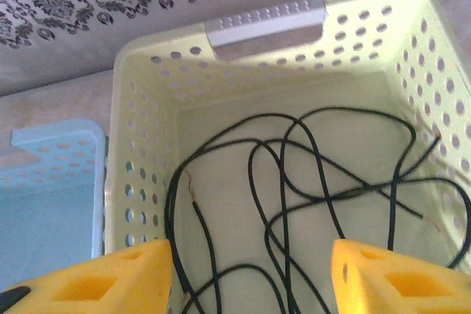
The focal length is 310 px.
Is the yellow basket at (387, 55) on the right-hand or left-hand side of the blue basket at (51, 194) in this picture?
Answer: Right.
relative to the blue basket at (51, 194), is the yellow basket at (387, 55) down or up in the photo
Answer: Up.
